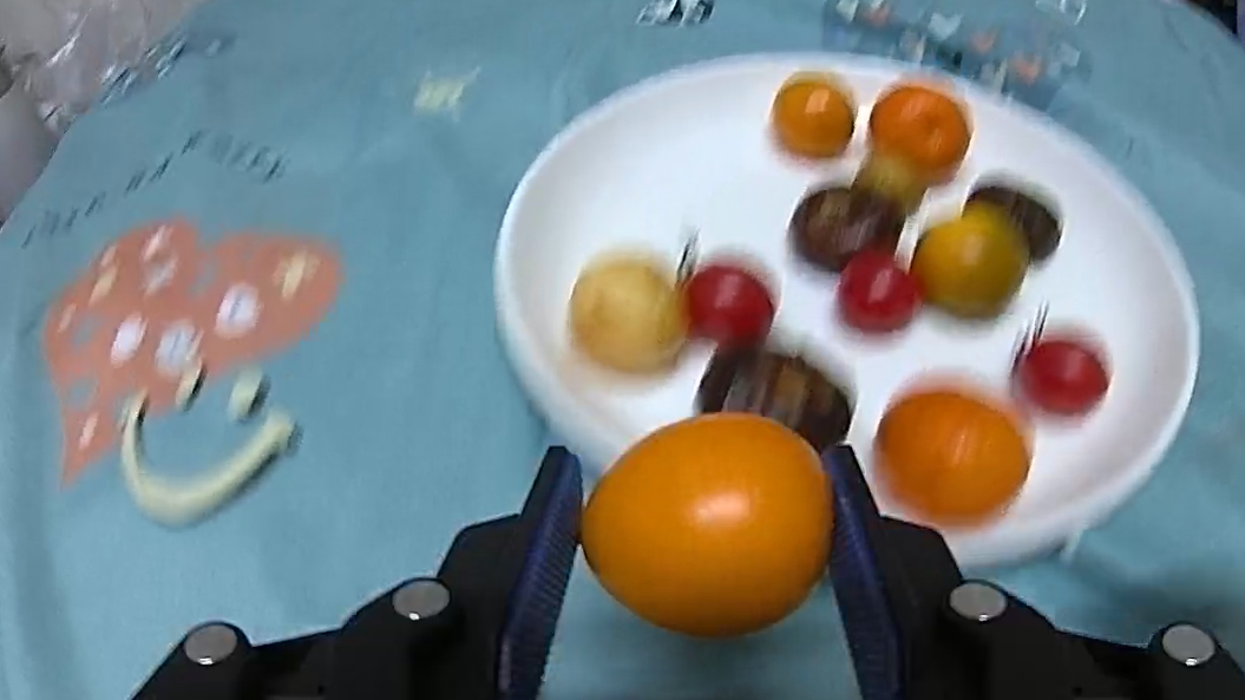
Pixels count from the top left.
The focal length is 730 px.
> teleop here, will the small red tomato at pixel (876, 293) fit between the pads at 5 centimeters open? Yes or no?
Yes.
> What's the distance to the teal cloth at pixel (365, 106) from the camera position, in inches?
Approx. 13.8 inches.
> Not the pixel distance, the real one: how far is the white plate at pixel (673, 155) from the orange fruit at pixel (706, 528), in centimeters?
Approx. 24.2 centimeters.
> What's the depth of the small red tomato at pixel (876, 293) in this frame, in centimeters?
Approx. 23.9 centimeters.
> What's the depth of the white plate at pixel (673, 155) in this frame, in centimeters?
Approx. 31.8 centimeters.
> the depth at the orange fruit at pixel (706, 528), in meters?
Approx. 0.094 meters.
